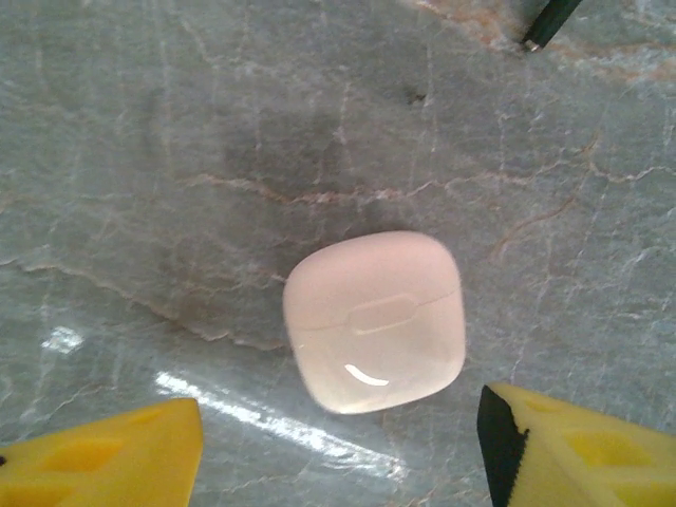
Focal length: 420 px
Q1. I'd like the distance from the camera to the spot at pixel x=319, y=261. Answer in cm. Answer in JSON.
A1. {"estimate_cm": 11.1}

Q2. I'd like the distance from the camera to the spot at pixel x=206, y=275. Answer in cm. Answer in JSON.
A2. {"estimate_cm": 11.3}

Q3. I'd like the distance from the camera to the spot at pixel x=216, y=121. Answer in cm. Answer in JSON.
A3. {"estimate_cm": 10.4}

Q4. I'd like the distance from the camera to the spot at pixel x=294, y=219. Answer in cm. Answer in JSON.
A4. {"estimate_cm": 11.2}

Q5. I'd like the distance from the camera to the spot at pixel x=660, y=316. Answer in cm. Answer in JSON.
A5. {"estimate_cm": 13.2}

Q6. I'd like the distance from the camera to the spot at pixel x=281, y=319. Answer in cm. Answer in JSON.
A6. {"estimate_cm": 11.8}

